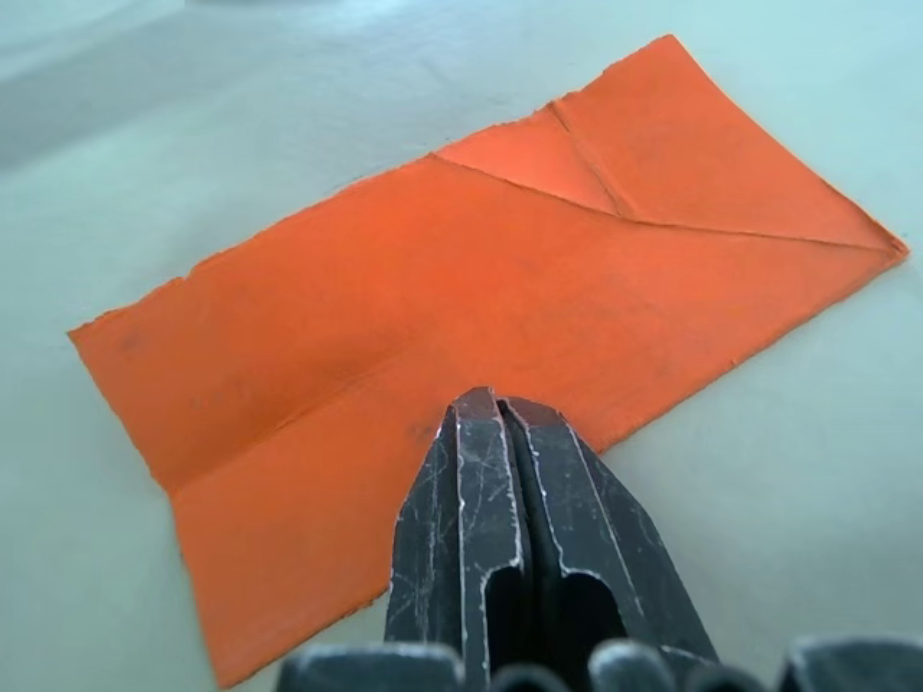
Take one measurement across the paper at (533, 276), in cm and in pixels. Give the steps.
Actual size: about 14.9 cm
Edges: (170, 497), (766, 135)
Size in pixels = sqrt((766 - 170)^2 + (497 - 135)^2) = 697 px
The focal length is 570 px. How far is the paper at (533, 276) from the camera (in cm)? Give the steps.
Distance = focal length * actual size / size in pixels = 570 * 14.9 / 697 = 12.2 cm
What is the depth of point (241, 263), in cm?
12.8
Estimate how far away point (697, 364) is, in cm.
10.6
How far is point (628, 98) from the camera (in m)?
0.14
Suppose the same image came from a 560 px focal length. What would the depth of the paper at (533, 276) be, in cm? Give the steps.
Distance = focal length * actual size / size in pixels = 560 * 14.9 / 697 = 12.0 cm
